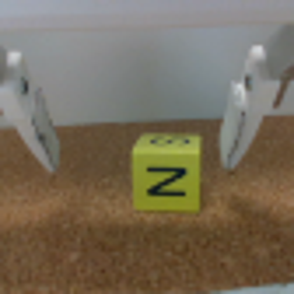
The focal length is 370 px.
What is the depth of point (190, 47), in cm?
40.7
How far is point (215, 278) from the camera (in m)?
0.142
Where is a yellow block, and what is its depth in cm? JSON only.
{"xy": [166, 166], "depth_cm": 18.8}
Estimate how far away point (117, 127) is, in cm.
39.2
